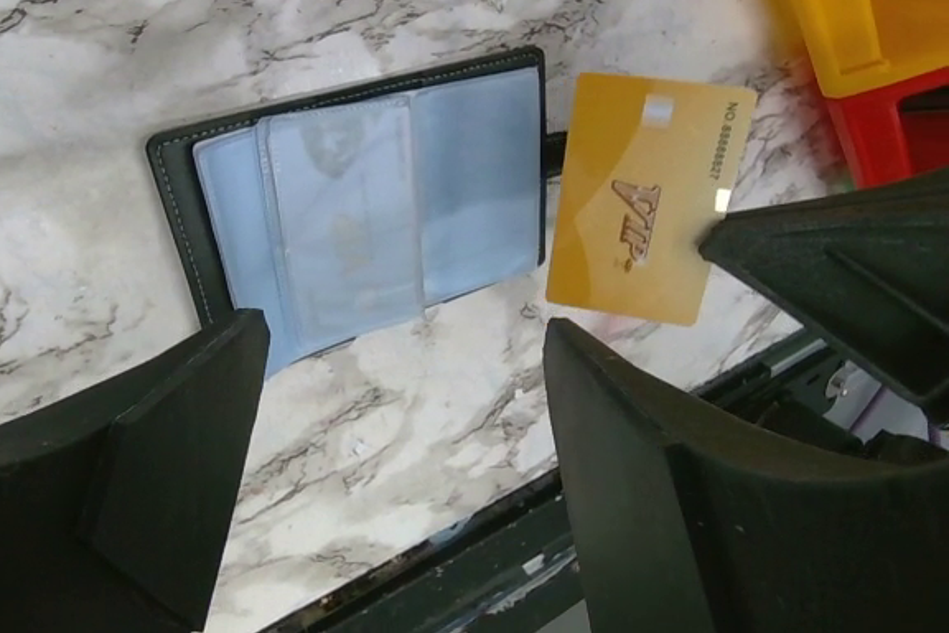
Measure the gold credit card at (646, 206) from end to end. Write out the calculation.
True size ≈ 8.0 cm
Endpoints: (628, 314), (668, 82)
Size in pixels = √((668 - 628)² + (314 - 82)²) = 235 px
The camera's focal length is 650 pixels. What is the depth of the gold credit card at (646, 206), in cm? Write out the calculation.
Distance from the camera = focal length · true size / size in pixels = 650 · 8.0 / 235 = 22.1 cm
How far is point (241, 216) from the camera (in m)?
0.222
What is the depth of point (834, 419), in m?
0.581
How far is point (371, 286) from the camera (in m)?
0.260
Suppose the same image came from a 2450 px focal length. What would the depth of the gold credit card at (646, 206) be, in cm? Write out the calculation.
Distance from the camera = focal length · true size / size in pixels = 2450 · 8.0 / 235 = 83.4 cm
